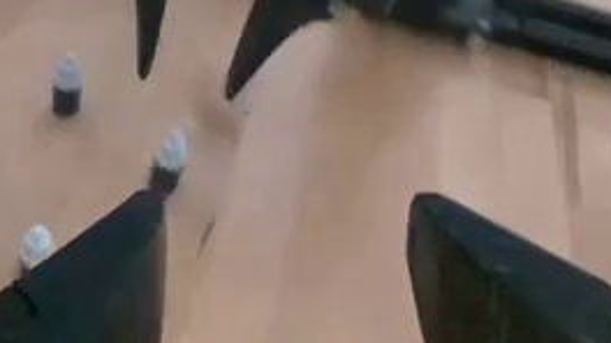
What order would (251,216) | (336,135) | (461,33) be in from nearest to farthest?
(251,216) → (336,135) → (461,33)

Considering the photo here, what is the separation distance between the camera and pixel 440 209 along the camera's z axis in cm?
10.5

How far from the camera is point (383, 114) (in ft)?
1.909

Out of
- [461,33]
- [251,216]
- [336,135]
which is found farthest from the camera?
[461,33]

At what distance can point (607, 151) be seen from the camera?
622mm

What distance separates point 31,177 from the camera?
0.454m

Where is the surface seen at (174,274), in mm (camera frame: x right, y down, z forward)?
(-77, 59, 439)

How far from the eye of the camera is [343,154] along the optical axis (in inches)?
21.33

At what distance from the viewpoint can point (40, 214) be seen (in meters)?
0.440

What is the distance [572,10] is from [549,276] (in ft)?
2.251

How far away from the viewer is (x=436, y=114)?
0.598 m

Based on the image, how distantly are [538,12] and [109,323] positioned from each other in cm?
68.7

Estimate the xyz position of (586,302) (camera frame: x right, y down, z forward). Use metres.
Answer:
(0.028, 0.013, 0.080)

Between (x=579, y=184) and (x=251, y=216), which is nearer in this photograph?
(x=251, y=216)

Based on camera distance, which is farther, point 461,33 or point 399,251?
point 461,33

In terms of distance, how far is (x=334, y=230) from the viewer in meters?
0.495

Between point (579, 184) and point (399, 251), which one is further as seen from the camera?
point (579, 184)

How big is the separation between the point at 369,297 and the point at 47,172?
0.696ft

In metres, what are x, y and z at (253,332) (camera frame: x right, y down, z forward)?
(-0.031, 0.089, 0.430)

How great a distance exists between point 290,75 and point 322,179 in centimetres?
10.3

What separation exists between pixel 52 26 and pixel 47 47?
0.024 metres

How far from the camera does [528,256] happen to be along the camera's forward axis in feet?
0.300
